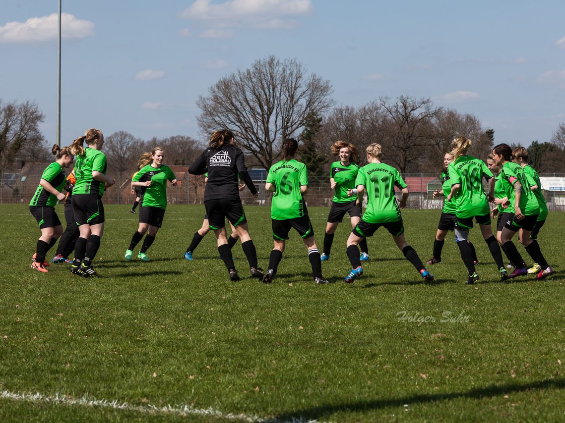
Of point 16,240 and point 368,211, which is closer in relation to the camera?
point 368,211

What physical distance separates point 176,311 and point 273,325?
1.60 meters

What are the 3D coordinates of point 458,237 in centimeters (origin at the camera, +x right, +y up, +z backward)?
(223, -33, -1642)

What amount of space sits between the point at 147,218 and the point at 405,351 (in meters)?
12.3

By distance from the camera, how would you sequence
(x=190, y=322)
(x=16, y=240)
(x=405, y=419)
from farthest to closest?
(x=16, y=240) > (x=190, y=322) > (x=405, y=419)

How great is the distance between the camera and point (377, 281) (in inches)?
651

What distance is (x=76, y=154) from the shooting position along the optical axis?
55.0ft

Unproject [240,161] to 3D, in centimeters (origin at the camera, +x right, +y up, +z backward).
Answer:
(-52, 62, -1578)

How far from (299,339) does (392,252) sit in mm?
13375

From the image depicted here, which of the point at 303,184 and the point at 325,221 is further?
the point at 325,221

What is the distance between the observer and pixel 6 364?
350 inches

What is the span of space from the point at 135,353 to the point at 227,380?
1.55 metres

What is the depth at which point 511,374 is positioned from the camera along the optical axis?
27.6 feet

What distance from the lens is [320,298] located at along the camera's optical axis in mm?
14046

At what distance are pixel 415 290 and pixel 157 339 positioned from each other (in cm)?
528

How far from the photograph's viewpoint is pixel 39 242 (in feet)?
60.3

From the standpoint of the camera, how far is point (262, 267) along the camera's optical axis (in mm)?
20280

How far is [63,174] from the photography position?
18890 millimetres

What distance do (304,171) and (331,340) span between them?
552cm

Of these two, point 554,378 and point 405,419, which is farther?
point 554,378

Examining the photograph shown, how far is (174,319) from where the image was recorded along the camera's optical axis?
11.9 m

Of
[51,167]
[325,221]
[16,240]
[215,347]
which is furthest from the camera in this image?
[325,221]

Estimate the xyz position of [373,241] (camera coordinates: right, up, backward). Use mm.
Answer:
(1967, -657, -27835)
